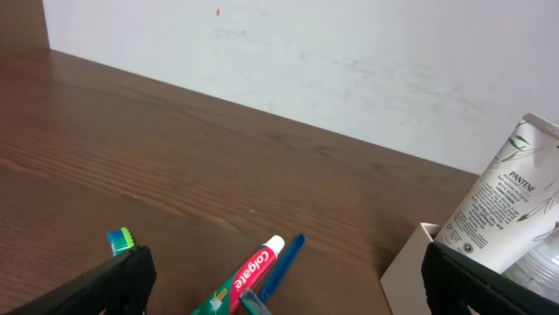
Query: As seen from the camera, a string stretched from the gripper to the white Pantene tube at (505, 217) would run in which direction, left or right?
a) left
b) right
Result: b
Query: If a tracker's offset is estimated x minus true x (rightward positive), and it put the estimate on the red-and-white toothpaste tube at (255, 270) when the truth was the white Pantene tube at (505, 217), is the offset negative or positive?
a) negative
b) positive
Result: a
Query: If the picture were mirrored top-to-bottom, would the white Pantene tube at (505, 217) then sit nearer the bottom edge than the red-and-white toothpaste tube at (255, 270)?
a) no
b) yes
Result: b
